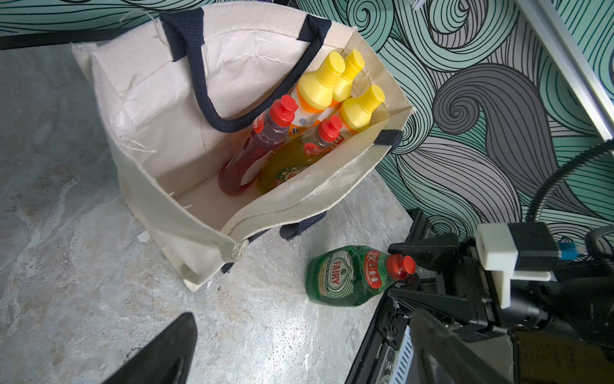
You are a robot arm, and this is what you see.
[request] Using the usual image convention with the origin at the top-left corner, which has a greater row index: the green bottle seen at <352, 272> or the red cap seen at <284, 106>?
[reply] the green bottle
[request] Excluding the object nearer the left edge of the view, which one remains, the green bottle seen at <352, 272> or the red bottle seen at <240, 172>?
[reply] the green bottle
[request] To push the red bottle seen at <240, 172> toward the green bottle seen at <352, 272>, which side of the red bottle seen at <240, 172> does my hand go on, right or left, from the camera's view?
[reply] left
